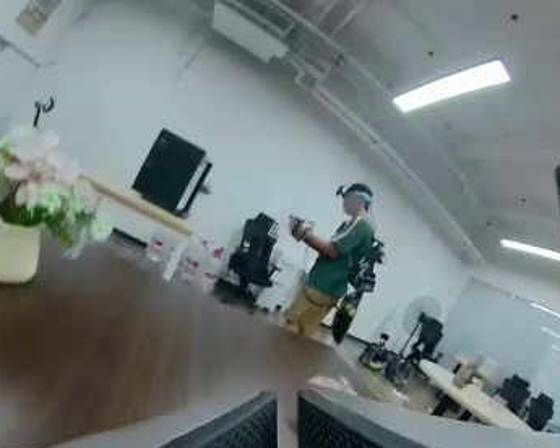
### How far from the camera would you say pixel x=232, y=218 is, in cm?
around 329cm

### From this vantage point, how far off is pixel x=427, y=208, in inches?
around 163in

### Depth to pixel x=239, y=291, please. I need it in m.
around 3.27m

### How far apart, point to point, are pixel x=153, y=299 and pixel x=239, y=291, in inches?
around 117in

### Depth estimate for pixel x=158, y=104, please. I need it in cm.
around 290cm

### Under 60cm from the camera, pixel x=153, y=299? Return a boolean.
true

